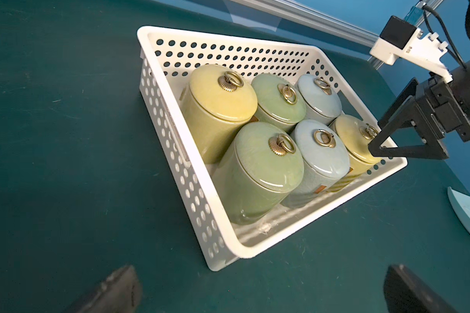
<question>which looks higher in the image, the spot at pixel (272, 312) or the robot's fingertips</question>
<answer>The robot's fingertips are higher in the image.</answer>
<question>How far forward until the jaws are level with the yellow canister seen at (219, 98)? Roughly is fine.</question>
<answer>It's 18 cm.</answer>
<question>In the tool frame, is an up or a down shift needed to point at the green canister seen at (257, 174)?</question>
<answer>Shift down.</answer>
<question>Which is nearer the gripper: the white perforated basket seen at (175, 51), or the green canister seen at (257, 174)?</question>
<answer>the green canister</answer>
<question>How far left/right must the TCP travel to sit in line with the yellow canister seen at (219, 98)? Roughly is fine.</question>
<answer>Approximately 4 cm left.</answer>
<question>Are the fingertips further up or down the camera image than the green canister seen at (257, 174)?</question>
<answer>The fingertips are further down in the camera image.</answer>
